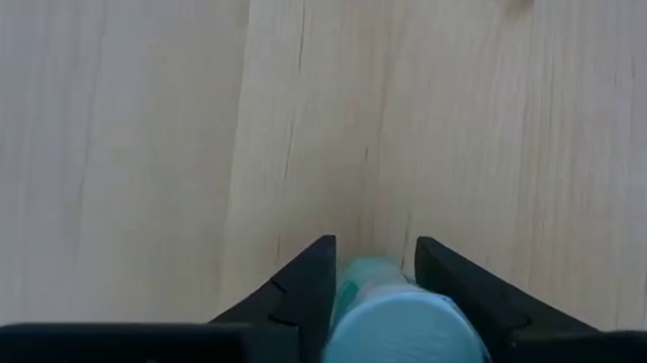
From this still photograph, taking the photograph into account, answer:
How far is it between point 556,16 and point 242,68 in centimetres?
10.7

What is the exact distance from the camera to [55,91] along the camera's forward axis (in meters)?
0.124

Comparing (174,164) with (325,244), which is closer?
(325,244)

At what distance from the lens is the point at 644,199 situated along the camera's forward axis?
11.8cm

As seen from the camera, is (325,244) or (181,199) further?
(181,199)

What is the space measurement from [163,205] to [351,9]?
8.9cm

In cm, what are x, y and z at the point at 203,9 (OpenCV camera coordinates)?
(-3.9, -5.6, 12.5)

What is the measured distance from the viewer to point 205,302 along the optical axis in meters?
0.120

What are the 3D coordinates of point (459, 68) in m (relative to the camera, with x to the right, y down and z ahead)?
(0.045, -0.038, 0.122)

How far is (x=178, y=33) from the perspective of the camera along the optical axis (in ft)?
0.408

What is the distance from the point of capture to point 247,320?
2.36 inches

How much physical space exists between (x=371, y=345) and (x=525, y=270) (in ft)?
0.271

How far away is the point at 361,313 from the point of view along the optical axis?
0.060 meters

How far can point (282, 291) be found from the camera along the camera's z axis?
7.0cm

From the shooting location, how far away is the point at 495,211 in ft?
0.390

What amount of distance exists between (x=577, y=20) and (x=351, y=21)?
0.077 m

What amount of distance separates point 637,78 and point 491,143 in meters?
0.056

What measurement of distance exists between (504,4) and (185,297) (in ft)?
0.469

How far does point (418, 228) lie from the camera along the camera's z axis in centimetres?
11.9

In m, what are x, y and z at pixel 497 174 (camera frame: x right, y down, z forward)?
(0.058, -0.002, 0.119)
